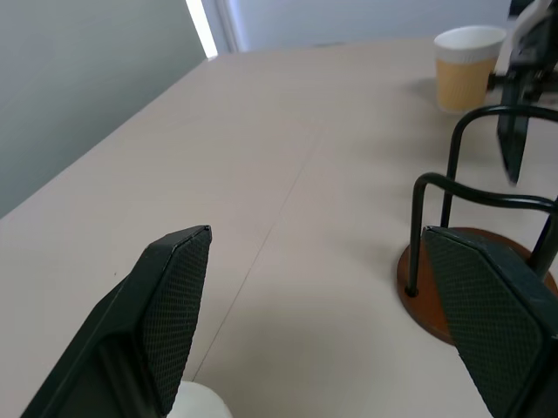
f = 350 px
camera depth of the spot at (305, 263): 29.0 cm
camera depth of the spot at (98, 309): 6.2 cm
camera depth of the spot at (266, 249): 31.1 cm
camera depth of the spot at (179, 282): 7.5 cm
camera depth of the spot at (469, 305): 7.9 cm
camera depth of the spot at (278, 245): 31.1 cm
